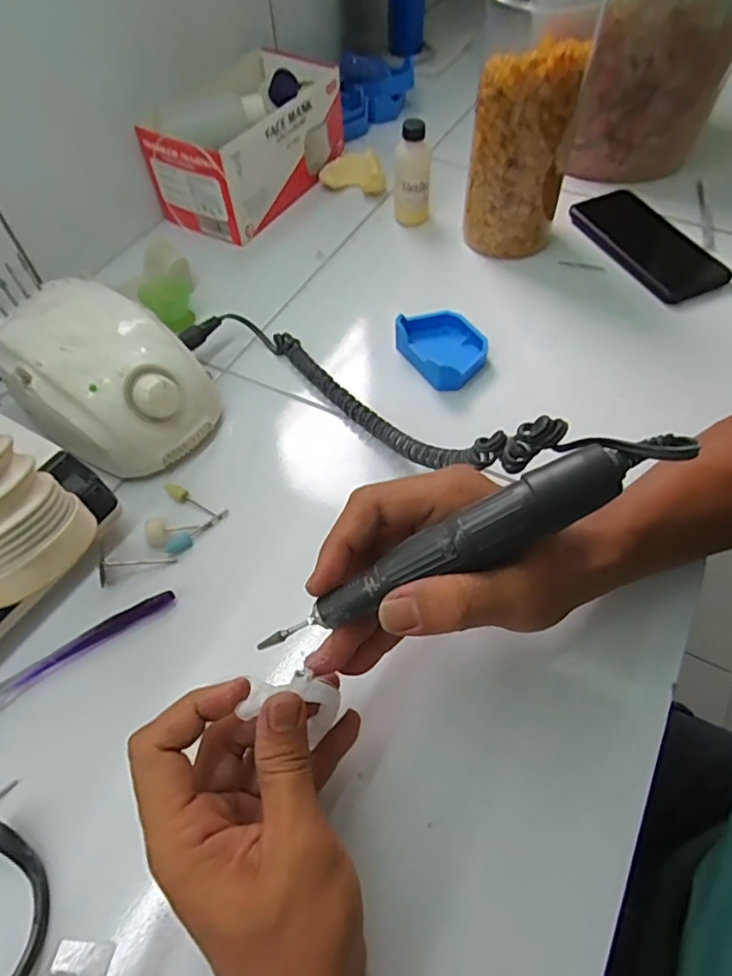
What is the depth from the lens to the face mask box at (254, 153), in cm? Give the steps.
Opposite edges: (159, 205), (340, 88)
Physical span across the line of sight: about 22.5 cm
Span in the image = sqrt((340 - 159)^2 + (205 - 88)^2) = 216 px
Focal length: about 550 px
Depth = focal length * physical span / span in the image = 550 * 22.5 / 216 = 57.3 cm
